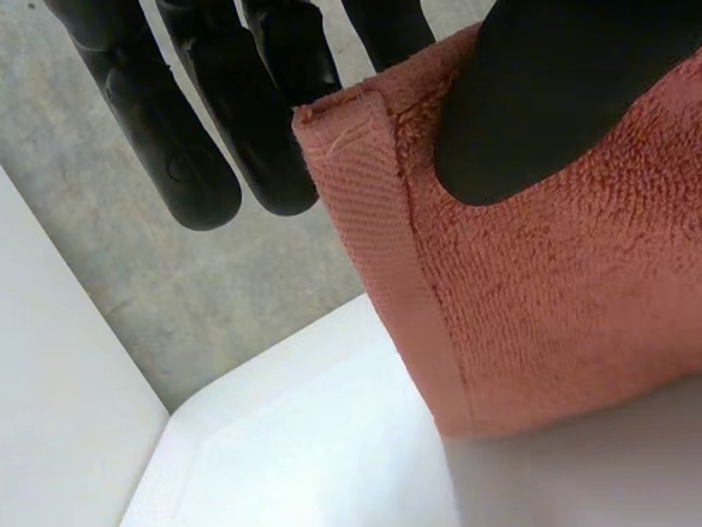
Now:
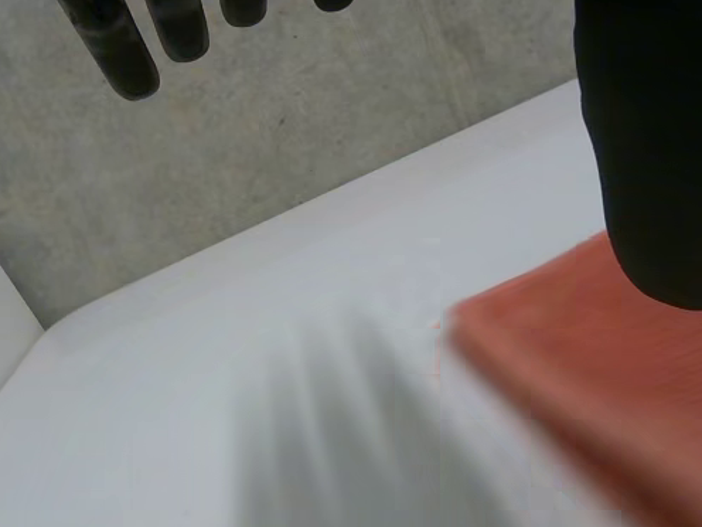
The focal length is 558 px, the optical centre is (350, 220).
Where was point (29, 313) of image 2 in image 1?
[155, 397]
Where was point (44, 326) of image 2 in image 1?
[170, 410]
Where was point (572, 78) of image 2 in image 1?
hidden
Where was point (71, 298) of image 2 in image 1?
[192, 379]
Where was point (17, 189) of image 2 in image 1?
[139, 278]
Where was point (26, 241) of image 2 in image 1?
[148, 327]
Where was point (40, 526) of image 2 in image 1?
out of view
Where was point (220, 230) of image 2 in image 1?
[329, 300]
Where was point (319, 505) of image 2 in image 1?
out of view
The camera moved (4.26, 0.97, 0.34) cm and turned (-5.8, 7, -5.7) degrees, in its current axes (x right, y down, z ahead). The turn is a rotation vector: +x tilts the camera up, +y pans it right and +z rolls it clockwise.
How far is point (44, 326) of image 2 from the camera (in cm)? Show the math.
Same point in image 1: (170, 410)
Lens distortion: small
Without the rotation = (170, 410) rotated by (5.8, -7, 5.7) degrees = (82, 334)
Disparity in x = 82 - 44 = 38 px
Pixels from centre = 82 - 350 = -268 px
Depth = (focal length * move right - pixels from centre * move ahead) / disparity = (558 * 4.26 - (-268) * 0.34) / 38 = (2377.08 - (-91.12)) / 38 = 2468.2 / 38 = 65.0 cm
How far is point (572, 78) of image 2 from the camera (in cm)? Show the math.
Same point in image 1: hidden, so can't triangulate
Depth by eye ≈ 70.9 cm
